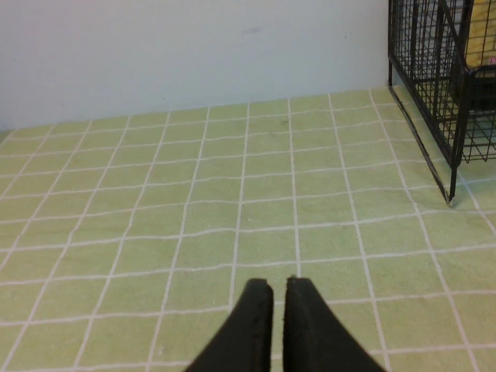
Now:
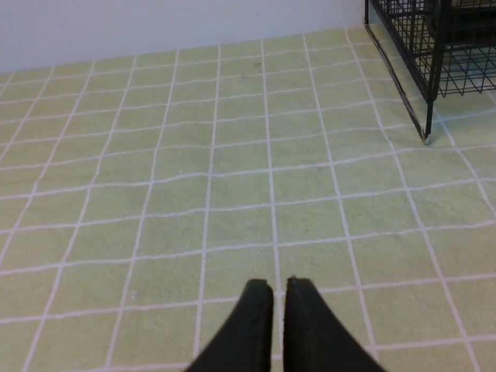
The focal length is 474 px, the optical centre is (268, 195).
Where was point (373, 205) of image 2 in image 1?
[398, 267]
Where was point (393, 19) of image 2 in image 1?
[417, 85]
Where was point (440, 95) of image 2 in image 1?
[464, 161]
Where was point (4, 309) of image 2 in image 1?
[36, 359]
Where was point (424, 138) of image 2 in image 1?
[448, 201]
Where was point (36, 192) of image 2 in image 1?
[70, 243]
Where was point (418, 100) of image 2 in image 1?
[442, 162]
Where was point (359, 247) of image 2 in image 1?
[385, 309]
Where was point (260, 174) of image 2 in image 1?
[286, 231]
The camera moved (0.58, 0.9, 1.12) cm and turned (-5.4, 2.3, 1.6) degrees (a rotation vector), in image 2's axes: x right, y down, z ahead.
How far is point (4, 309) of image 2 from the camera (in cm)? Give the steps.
In image 1: (36, 359)
Lens distortion: small
Without the rotation = (36, 359) rotated by (5.4, -2.3, -1.6) degrees = (23, 320)
Parallax in x = 23 - 4 = 19 px
Pixels from centre = 23 - 268 = -245 px
Depth = (focal length * move right - pixels from centre * move ahead) / parallax = (474 * 0.58 - (-245) * 1.12) / 19 = (274.92 - (-274.4)) / 19 = 549.32 / 19 = 28.9 cm
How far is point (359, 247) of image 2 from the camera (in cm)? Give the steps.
In image 1: (385, 309)
Lens distortion: small
Without the rotation = (385, 309) rotated by (5.4, -2.3, -1.6) degrees = (366, 259)
Parallax in y = 259 - 247 = 12 px
Pixels from centre = 259 - 195 = 64 px
Depth = (focal length * move down - pixels from centre * move ahead) / parallax = (474 * 0.9 - 64 * 1.12) / 12 = (426.6 - 71.68) / 12 = 354.92 / 12 = 29.6 cm
